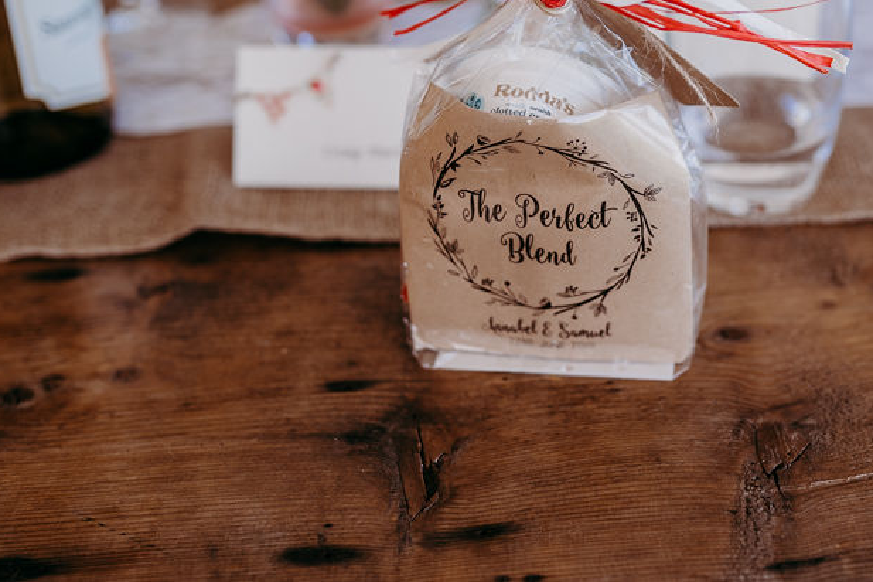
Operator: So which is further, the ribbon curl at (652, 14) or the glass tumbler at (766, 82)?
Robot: glass tumbler
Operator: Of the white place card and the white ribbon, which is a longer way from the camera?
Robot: white place card
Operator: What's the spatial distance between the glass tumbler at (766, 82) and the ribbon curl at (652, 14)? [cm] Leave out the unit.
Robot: 10.6
